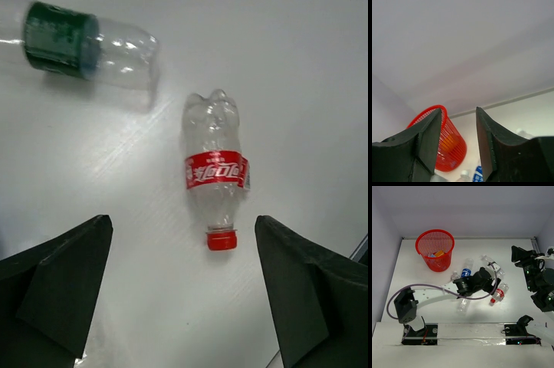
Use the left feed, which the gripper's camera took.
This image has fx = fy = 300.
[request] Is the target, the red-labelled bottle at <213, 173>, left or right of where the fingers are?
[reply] right
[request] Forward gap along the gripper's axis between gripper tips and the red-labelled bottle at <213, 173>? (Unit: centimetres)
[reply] 10.6
